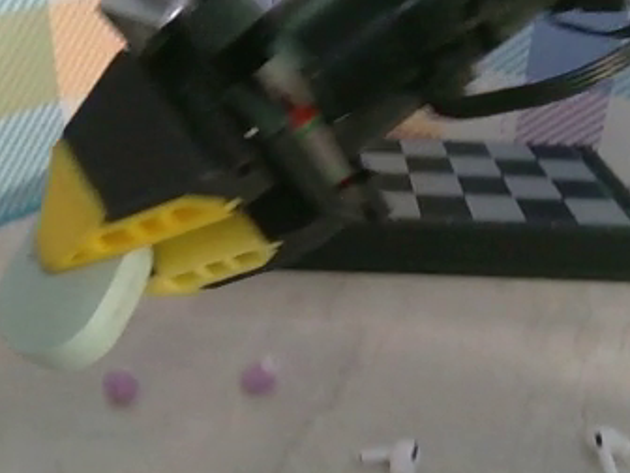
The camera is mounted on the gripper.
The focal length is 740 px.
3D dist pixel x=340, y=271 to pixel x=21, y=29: 34.1 centimetres.
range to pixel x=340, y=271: 56.8 centimetres.
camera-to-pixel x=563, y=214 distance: 57.6 centimetres.
